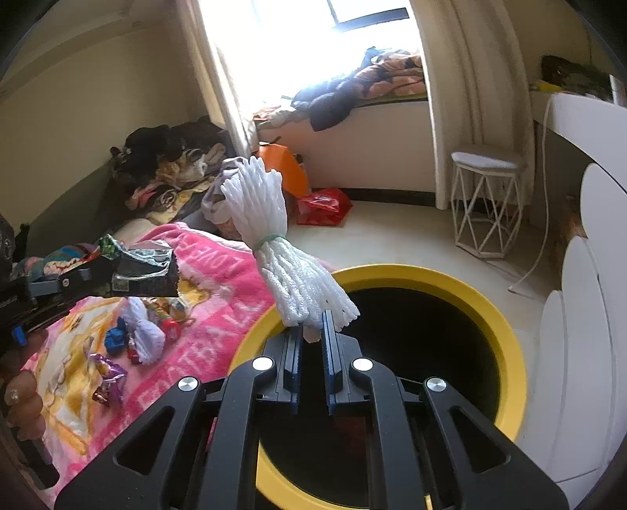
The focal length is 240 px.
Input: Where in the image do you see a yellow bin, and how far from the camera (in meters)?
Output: (506, 334), 0.16 metres
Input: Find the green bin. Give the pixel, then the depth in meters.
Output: no green bin visible
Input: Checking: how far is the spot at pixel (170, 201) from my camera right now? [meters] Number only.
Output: 1.54
